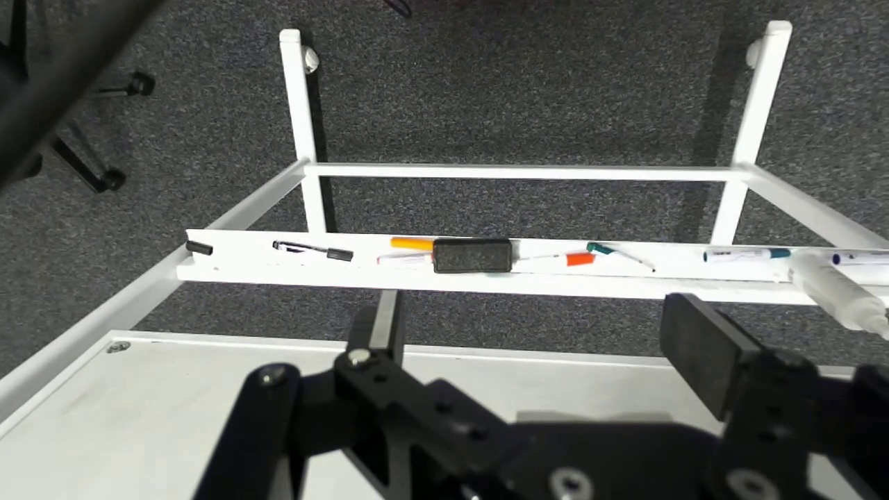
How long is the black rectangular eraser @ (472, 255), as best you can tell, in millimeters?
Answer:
About 132 mm.
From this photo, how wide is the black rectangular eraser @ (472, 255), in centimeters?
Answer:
About 5.7 cm.
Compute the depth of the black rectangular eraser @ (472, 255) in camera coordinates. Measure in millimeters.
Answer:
About 766 mm.
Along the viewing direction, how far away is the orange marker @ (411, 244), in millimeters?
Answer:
About 787 mm.
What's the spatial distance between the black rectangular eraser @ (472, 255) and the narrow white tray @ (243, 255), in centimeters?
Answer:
About 40.2 cm.
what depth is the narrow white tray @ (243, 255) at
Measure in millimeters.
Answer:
About 833 mm.
